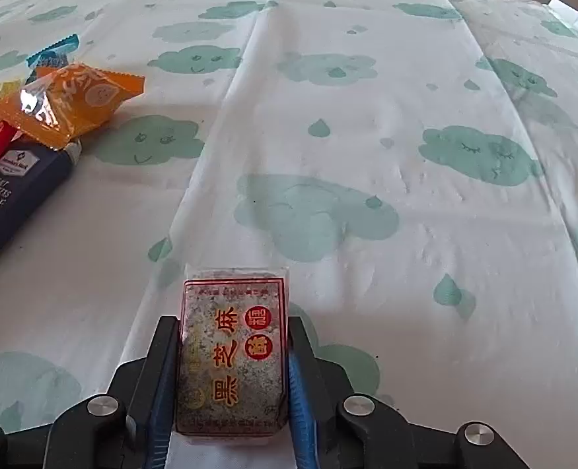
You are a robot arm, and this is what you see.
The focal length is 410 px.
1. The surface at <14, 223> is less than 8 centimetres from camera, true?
no
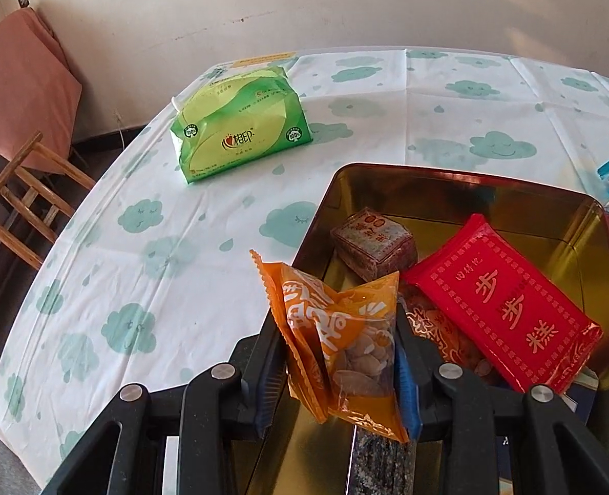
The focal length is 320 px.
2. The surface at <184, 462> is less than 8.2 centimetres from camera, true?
yes
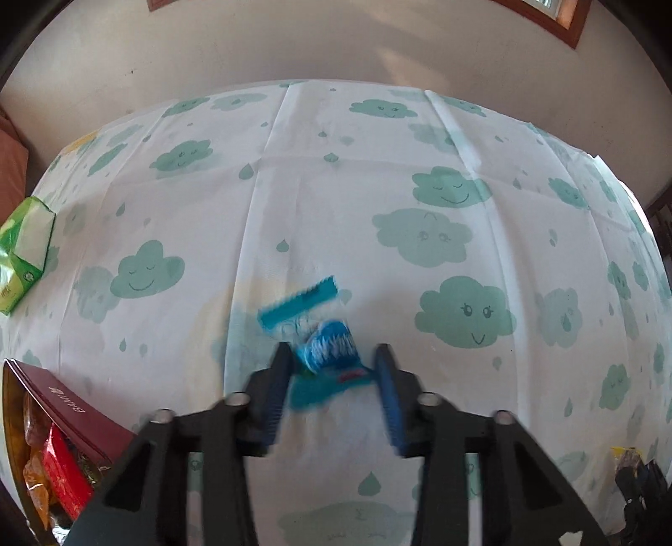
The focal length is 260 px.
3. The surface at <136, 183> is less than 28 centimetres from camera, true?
yes
